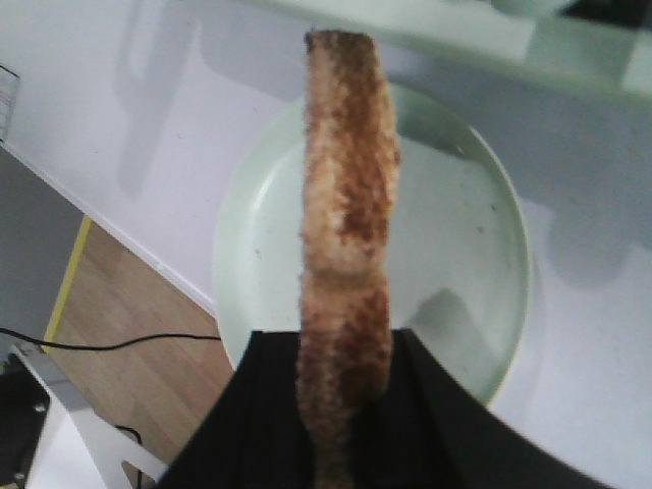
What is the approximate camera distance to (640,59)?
15.4 cm

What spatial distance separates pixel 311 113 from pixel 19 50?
1.780 feet

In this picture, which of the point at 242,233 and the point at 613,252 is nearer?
the point at 613,252

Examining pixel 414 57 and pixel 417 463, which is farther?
pixel 414 57

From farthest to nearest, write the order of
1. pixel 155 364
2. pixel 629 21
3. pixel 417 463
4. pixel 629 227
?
pixel 155 364, pixel 629 227, pixel 629 21, pixel 417 463

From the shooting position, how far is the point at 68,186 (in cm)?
44.7

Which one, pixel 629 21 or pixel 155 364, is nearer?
pixel 629 21

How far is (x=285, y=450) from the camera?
0.09 metres

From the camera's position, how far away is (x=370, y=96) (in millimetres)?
88

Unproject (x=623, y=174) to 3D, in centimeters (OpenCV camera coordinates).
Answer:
(12.3, -2.4, 20.7)

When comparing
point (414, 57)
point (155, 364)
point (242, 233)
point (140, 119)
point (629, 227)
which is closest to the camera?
point (629, 227)

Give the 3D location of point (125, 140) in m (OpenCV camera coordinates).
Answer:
(-0.157, -0.074, 0.402)

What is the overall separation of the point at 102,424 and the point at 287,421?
43.6 centimetres

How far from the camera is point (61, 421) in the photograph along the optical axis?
17.40 inches

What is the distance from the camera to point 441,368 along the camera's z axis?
0.10 meters

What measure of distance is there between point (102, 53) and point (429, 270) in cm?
34.2

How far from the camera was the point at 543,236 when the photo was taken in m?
0.22

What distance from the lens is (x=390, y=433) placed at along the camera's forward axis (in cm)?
9.3

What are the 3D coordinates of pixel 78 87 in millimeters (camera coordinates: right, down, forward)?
(-214, -128, 444)

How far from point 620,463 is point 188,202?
11.33 inches

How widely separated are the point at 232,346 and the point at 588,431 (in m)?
0.19

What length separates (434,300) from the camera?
0.24 meters

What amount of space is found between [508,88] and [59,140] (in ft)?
1.30
